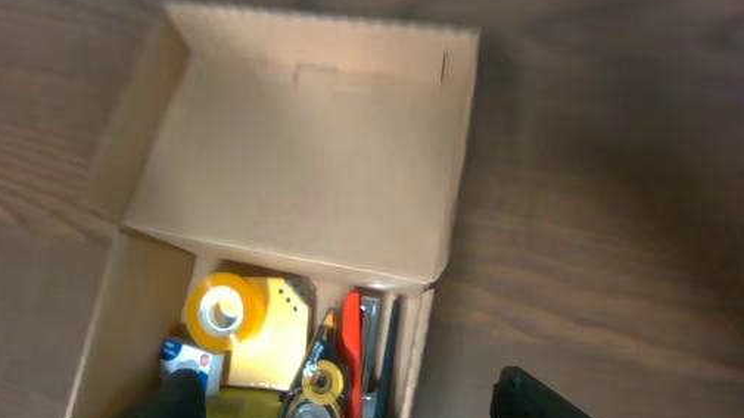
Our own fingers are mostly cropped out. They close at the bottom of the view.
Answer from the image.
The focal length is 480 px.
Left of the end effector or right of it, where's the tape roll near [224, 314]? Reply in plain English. The answer is left.
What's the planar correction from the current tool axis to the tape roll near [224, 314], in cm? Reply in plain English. It's 8.8 centimetres left and 13.0 centimetres down in the gripper's frame.
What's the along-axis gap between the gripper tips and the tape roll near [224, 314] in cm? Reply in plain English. About 22.1 centimetres.
